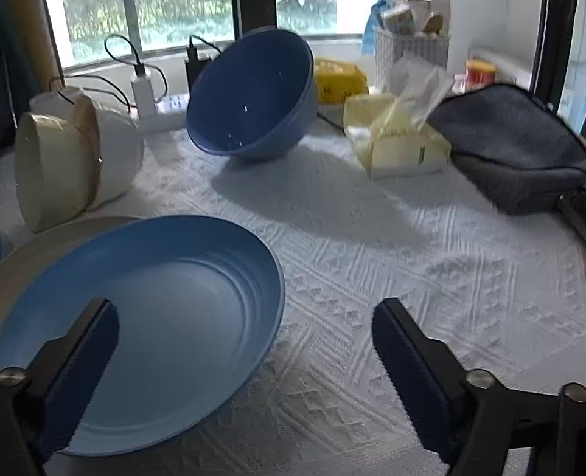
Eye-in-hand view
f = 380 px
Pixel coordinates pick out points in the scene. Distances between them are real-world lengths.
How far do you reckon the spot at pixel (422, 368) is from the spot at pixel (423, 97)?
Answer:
Approximately 36.2 centimetres.
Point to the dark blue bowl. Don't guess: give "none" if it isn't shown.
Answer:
(249, 104)
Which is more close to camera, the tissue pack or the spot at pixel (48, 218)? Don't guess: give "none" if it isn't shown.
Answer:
Looks like the spot at pixel (48, 218).
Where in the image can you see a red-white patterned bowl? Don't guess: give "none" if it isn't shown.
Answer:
none
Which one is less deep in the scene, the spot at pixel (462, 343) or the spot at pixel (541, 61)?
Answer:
The spot at pixel (462, 343) is the nearer one.
